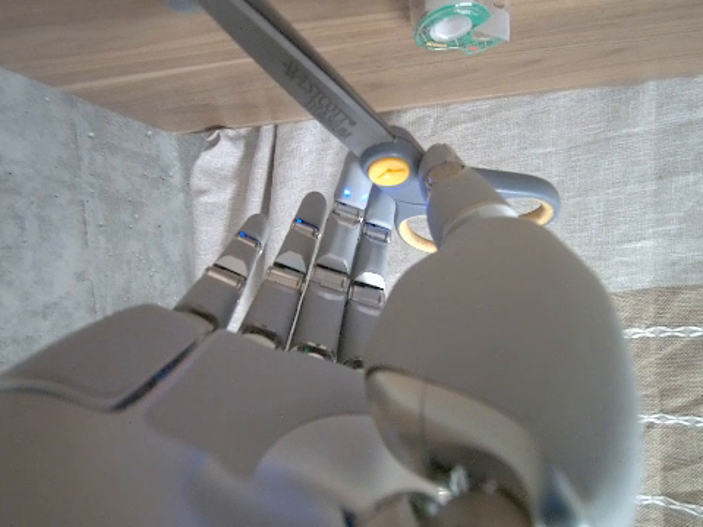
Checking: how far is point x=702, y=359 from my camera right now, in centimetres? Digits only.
39.7
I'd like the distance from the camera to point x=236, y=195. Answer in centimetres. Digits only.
53.4
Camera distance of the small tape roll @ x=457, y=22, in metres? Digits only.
0.243
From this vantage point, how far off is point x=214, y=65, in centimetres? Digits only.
33.6
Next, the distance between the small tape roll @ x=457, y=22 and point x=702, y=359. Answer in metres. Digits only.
0.485
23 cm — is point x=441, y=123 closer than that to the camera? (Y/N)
N
